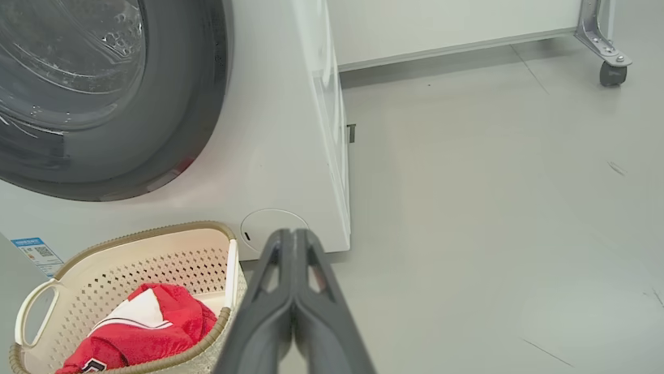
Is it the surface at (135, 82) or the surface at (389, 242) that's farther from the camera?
the surface at (389, 242)

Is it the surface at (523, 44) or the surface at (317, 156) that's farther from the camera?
the surface at (523, 44)

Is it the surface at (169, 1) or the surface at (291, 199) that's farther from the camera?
the surface at (291, 199)

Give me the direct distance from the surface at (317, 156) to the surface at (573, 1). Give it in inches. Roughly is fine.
roughly 32 inches

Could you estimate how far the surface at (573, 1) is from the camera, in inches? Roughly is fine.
38 inches or so.

